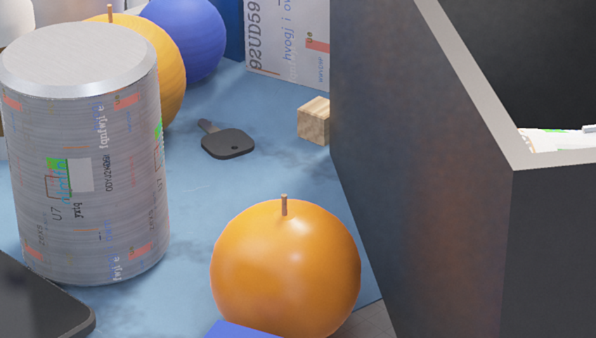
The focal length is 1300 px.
Looking through the camera, the spot at (x=6, y=182) is about 71.2 centimetres away.
The distance between the lens and the cube at (x=315, y=121) is 73.4 centimetres.
The actual distance between the can at (x=86, y=152) and the ball at (x=191, y=32) is close to 20.2 centimetres.
The picture puts the ball at (x=191, y=32) at a depth of 77.1 centimetres.
